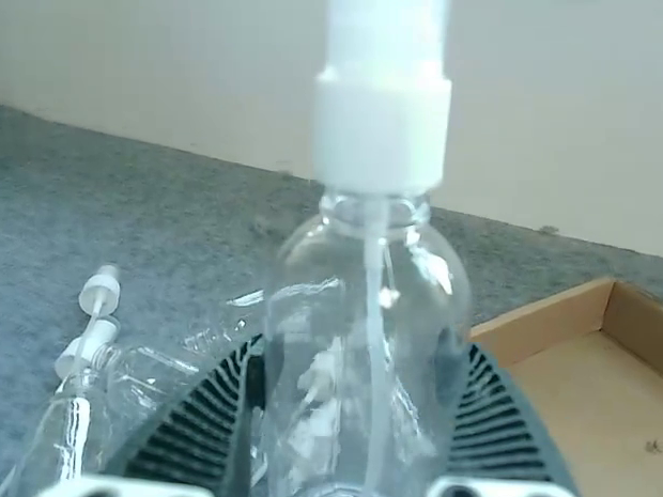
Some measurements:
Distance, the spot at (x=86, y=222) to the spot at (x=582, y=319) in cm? around 40.3 cm
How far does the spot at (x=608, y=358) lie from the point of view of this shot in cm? around 31.0 cm
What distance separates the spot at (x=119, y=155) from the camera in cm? around 55.8 cm
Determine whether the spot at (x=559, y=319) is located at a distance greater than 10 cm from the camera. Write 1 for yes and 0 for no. 1
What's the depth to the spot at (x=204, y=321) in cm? around 32.8 cm
